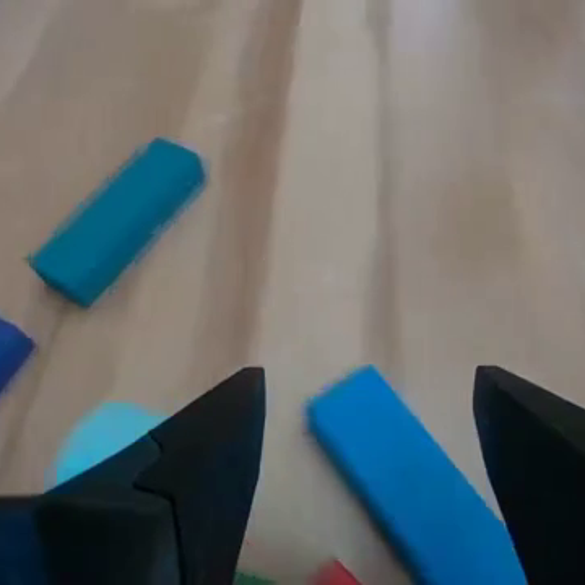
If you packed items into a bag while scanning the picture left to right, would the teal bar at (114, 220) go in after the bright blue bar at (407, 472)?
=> No.
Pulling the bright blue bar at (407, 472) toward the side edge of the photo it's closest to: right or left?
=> Right.
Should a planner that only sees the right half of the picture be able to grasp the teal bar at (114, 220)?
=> No.
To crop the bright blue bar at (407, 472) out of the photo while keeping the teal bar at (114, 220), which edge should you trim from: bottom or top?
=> Bottom.
